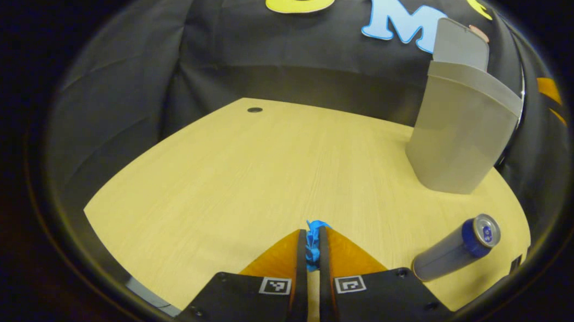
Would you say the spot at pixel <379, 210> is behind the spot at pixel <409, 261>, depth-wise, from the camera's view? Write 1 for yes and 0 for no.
1
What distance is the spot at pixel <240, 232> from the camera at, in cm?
22cm
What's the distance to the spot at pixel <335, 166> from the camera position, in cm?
36cm
